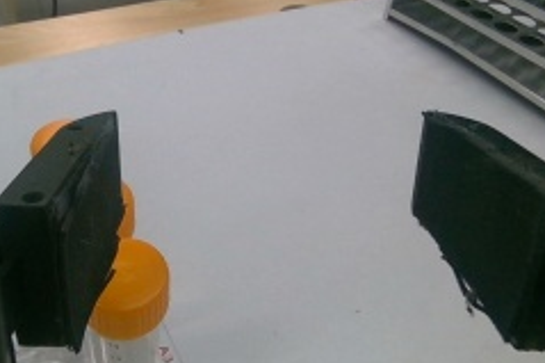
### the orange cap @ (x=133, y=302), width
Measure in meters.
0.014 m

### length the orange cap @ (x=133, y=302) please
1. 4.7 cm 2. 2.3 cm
2

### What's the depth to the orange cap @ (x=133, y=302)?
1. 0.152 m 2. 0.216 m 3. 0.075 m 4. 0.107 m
4

